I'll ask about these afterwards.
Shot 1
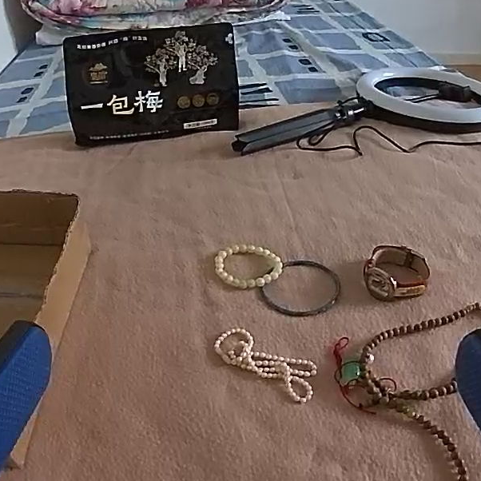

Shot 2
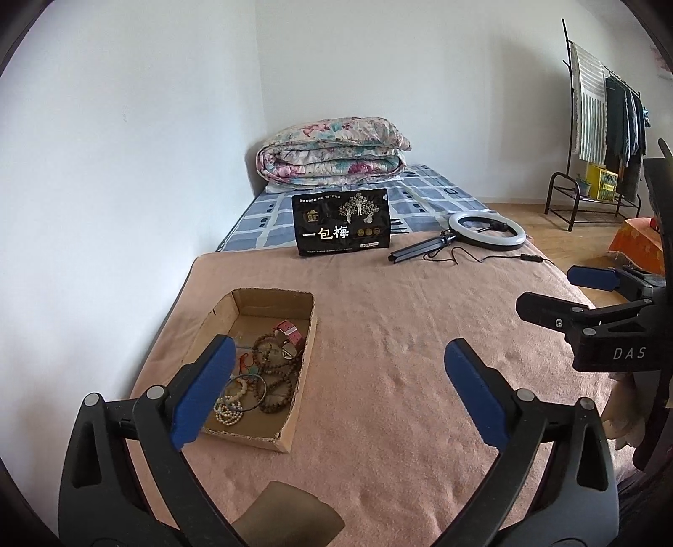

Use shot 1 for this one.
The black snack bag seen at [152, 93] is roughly 15.3 centimetres across.
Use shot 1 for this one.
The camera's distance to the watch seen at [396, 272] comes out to 44.2 centimetres.
